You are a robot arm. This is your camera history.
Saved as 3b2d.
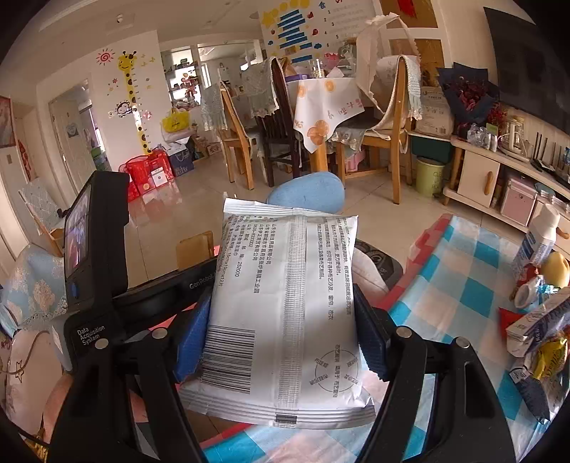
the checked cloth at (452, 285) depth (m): 0.24
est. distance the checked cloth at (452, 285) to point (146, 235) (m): 1.82
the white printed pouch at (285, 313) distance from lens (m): 0.10
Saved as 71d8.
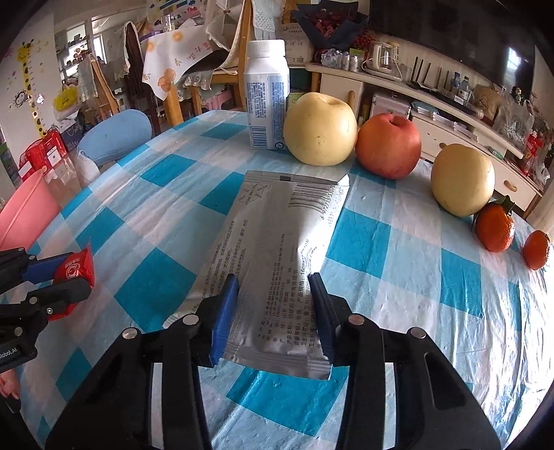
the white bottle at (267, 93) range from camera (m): 0.19
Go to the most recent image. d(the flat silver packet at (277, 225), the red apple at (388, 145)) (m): 0.14
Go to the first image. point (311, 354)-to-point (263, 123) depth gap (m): 1.33
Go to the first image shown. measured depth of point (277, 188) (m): 0.54
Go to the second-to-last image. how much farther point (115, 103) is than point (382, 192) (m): 0.56
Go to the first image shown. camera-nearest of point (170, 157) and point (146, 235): point (146, 235)
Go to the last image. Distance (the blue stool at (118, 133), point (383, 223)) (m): 0.69
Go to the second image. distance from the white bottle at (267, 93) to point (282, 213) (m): 0.14
